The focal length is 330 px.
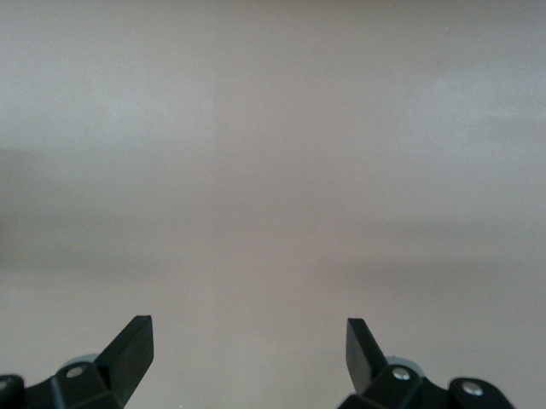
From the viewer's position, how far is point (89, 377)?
0.105 meters

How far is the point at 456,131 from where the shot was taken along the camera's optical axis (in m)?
0.525

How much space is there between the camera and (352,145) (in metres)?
0.533

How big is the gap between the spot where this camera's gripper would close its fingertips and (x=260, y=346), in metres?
0.471

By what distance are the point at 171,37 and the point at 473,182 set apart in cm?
53.8

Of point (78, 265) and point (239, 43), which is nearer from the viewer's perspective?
point (239, 43)

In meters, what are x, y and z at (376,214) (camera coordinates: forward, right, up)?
(0.550, 0.169, -0.014)

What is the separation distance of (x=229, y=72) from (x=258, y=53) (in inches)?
2.15

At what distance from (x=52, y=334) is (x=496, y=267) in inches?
31.42

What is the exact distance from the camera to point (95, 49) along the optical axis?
1.701ft

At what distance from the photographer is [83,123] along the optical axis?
537 mm

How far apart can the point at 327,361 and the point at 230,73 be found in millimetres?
523

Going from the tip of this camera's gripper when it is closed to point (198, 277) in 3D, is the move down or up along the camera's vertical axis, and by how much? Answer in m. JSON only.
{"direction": "down", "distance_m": 0.065}

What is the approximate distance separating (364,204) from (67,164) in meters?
0.500

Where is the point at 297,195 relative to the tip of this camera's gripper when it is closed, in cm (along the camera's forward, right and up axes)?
(38.4, 4.7, 7.7)

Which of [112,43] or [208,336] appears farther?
[208,336]

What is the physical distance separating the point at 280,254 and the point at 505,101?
0.435m

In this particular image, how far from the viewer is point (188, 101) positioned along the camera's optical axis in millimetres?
528

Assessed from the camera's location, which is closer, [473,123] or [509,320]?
[473,123]

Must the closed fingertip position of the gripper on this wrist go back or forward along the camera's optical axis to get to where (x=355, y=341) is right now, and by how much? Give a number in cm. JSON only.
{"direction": "back", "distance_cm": 3.5}

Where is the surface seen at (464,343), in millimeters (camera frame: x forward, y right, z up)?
(582, 337, -246)

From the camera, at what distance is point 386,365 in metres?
0.113

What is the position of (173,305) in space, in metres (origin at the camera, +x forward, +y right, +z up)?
(0.585, -0.180, -0.177)

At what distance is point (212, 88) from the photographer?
524 millimetres

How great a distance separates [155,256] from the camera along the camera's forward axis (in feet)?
1.872
